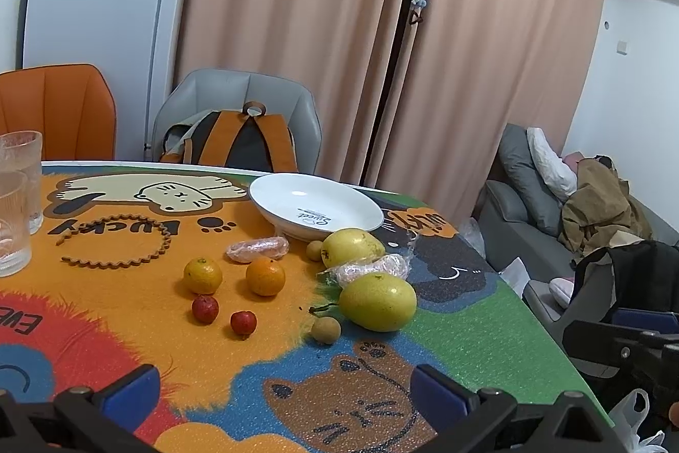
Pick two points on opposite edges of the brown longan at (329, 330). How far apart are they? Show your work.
Actual span: about 3.1 cm
Endpoints: (310, 328), (341, 332)
Span in the image = sqrt((341 - 310)^2 + (332 - 328)^2) = 31 px
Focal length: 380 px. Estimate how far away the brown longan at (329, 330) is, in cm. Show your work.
Depth = focal length * actual span / span in the image = 380 * 3.1 / 31 = 38.0 cm
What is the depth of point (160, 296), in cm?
37.7
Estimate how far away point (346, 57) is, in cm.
155.5
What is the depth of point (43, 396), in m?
0.246
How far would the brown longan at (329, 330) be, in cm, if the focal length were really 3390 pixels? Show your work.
Depth = focal length * actual span / span in the image = 3390 * 3.1 / 31 = 339.0 cm
